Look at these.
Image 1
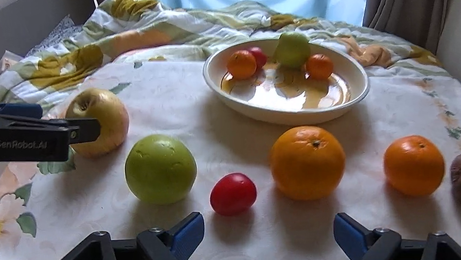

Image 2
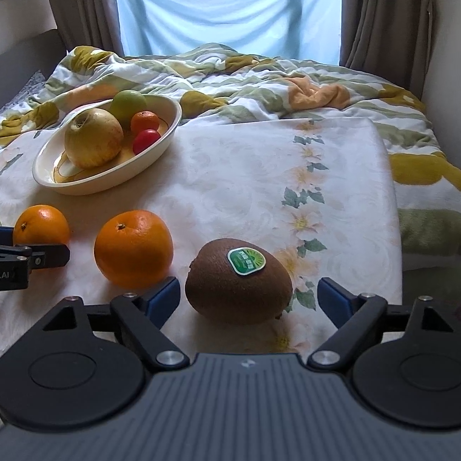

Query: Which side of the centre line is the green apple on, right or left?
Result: left
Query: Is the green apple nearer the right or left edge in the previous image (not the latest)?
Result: left
